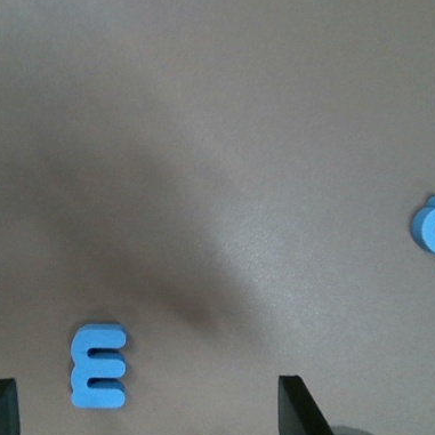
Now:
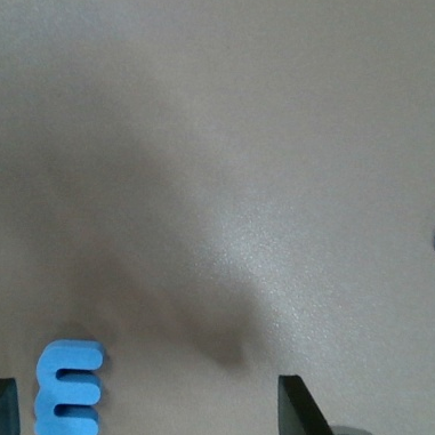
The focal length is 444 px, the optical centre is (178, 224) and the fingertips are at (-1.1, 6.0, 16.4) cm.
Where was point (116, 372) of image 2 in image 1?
[138, 350]
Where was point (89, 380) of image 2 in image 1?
[116, 357]
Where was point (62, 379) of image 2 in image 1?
[93, 357]
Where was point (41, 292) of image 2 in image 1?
[69, 281]
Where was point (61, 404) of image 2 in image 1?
[92, 378]
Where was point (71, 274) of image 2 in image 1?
[95, 267]
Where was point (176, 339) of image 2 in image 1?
[186, 321]
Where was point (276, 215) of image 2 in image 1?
[269, 210]
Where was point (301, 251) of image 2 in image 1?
[292, 240]
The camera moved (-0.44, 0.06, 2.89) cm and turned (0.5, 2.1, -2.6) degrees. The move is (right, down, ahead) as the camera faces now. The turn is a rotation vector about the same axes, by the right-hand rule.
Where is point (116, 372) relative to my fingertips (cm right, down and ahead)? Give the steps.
Same point in image 1: (138, 350)
Lens distortion: small
With the camera's turn undone = (138, 350) rotated by (-0.5, -2.1, 2.6) degrees = (116, 352)
Shift in y = 352 − 372 = -20 px
Pixels from centre = 352 − 224 = 128 px
Depth = (focal length × move down − pixels from centre × move ahead) / shift = (444 × 0.06 − 128 × 2.89) / (-20) = (26.64 − 369.92) / (-20) = -343.28 / (-20) = 17.2 cm
Right of the camera = (x − centre x) × depth / focal length = (116 − 178) × 17.2 / 444 = -2.4 cm
Down from the camera = (y − centre y) × depth / focal length = (372 − 224) × 17.2 / 444 = 5.7 cm
Offset = (right, down, depth) − fingertips = (-2.4, 5.7, 17.2) − (-1.1, 6.0, 16.4) = (-1.3, -0.3, 0.8) cm
If I closed now, would that point be between the fingertips? maybe
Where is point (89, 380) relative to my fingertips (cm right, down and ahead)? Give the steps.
Same point in image 1: (116, 357)
Lens distortion: small
With the camera's turn undone = (116, 357) rotated by (-0.5, -2.1, 2.6) degrees = (93, 359)
Shift in y = 359 − 380 = -21 px
Pixels from centre = 359 − 224 = 135 px
Depth = (focal length × move down − pixels from centre × move ahead) / shift = (444 × 0.06 − 135 × 2.89) / (-21) = (26.64 − 390.15) / (-21) = -363.51 / (-21) = 17.3 cm
Right of the camera = (x − centre x) × depth / focal length = (89 − 178) × 17.3 / 444 = -3.5 cm
Down from the camera = (y − centre y) × depth / focal length = (380 − 224) × 17.3 / 444 = 6.1 cm
Offset = (right, down, depth) − fingertips = (-3.5, 6.1, 17.3) − (-1.1, 6.0, 16.4) = (-2.4, 0.1, 0.9) cm
If I closed now, would that point be between the fingertips? maybe
